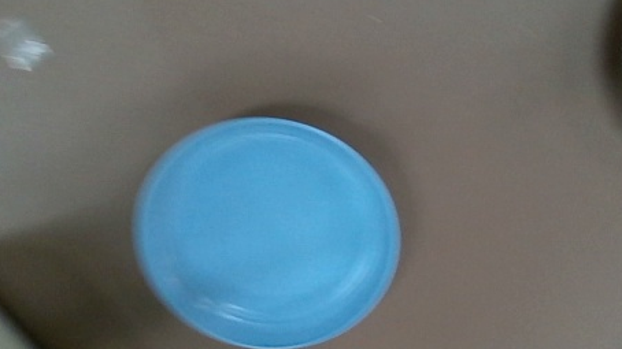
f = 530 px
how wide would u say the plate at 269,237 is I'd put it at 0.204 m.
